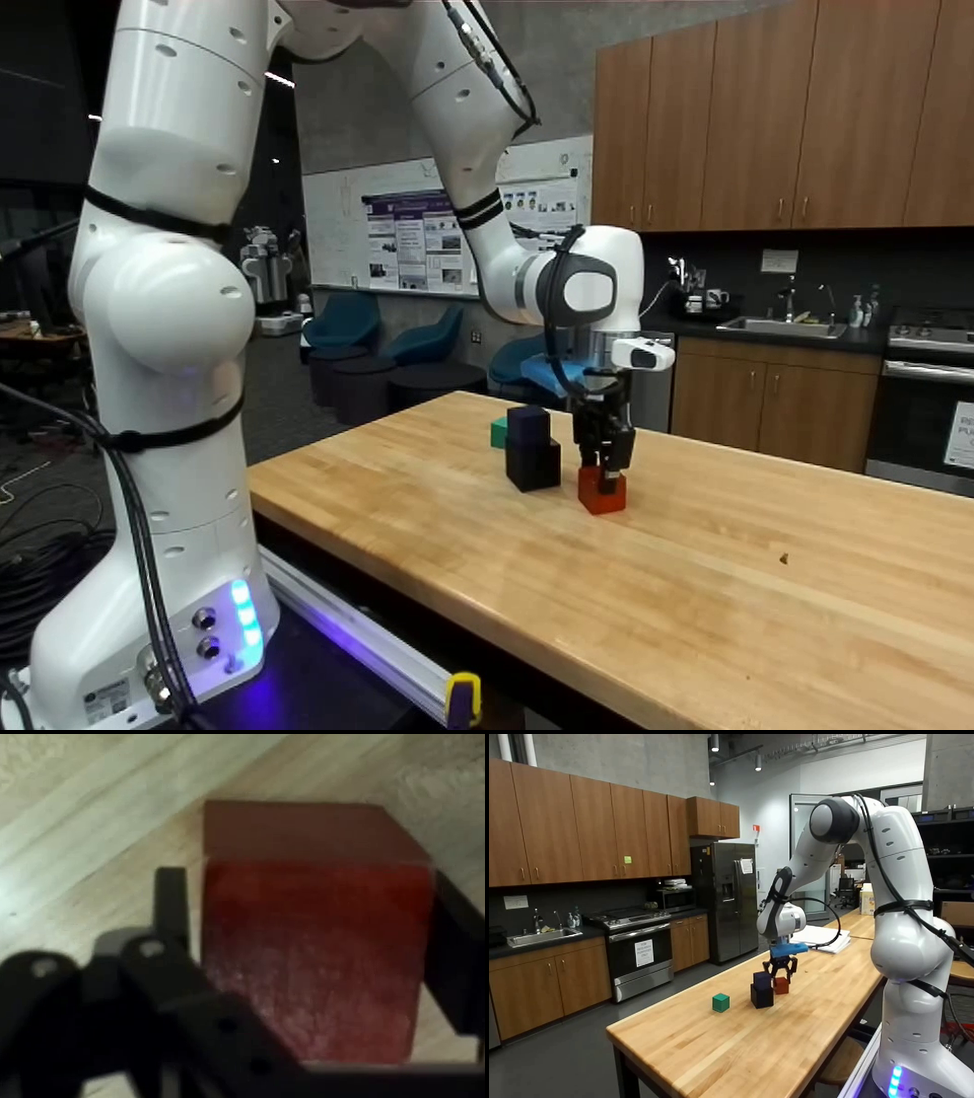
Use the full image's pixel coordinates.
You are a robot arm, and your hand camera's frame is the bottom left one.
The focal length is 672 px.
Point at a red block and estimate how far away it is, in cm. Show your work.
Pixel: (314, 963)
Edge pixels: (201, 928), (428, 935)
Apparent size = √((428 - 201)² + (935 - 928)²) = 227 px
True size ≈ 5.0 cm
Distance from the camera = focal length · true size / apparent size = 672 · 5.0 / 227 = 14.8 cm
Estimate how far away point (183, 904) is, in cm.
14.2
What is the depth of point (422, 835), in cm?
19.3
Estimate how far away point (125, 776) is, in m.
0.193
